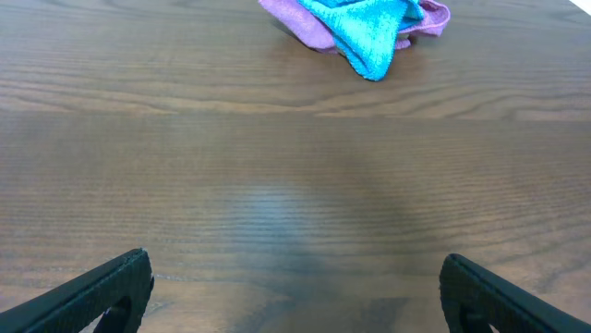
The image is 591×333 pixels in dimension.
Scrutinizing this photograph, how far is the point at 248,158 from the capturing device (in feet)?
0.892

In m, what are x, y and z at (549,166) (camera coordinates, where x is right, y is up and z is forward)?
(0.249, -0.001, 0.287)

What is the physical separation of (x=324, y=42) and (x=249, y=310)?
1.000 ft

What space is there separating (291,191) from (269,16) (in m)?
0.309

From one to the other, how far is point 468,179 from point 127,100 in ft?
1.128

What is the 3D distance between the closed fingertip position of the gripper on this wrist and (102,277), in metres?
0.052

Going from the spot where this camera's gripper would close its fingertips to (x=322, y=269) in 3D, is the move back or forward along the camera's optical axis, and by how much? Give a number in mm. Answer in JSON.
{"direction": "forward", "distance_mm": 118}

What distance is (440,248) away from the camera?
0.747 ft

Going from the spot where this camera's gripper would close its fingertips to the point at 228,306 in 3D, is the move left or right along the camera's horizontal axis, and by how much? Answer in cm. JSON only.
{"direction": "left", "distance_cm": 4.2}

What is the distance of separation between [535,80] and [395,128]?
224mm

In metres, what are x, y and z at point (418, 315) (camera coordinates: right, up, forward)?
(0.083, -0.100, 0.197)

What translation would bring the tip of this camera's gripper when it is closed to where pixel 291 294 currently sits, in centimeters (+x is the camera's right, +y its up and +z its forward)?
(-0.1, -5.2, 10.6)

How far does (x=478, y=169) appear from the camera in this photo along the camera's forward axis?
0.913 ft

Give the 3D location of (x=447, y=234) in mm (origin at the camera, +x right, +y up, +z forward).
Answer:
(122, -55, 235)

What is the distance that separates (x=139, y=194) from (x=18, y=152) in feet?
0.412

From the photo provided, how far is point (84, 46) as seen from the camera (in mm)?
368

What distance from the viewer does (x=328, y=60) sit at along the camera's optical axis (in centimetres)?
37.6

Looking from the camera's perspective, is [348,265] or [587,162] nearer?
[348,265]

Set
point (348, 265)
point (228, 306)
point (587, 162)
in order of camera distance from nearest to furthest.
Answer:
point (228, 306) < point (348, 265) < point (587, 162)

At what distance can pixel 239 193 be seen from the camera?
0.248 metres

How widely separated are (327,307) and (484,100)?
30.0 cm

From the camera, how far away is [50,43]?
0.370 metres

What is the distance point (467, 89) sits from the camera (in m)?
0.356

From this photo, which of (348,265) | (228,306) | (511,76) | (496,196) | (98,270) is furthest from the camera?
(511,76)

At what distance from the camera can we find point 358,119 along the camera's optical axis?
312 mm

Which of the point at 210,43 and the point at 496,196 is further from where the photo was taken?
the point at 210,43
